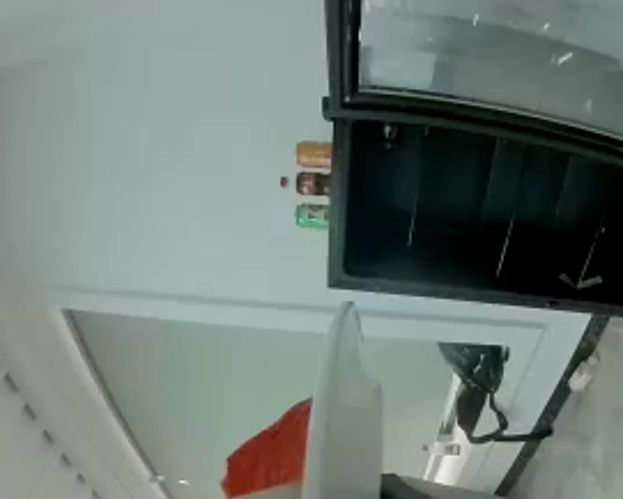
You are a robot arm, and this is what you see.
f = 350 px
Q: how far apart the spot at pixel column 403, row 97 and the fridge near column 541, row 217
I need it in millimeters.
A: 624 mm
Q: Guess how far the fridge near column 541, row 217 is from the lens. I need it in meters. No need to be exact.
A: 0.87 m
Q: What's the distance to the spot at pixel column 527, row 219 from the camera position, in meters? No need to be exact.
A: 0.88 m
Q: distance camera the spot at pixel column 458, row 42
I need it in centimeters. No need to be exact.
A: 49 cm
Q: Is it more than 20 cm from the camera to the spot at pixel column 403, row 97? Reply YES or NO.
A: YES
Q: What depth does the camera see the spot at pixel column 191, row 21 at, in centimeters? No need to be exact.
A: 85 cm
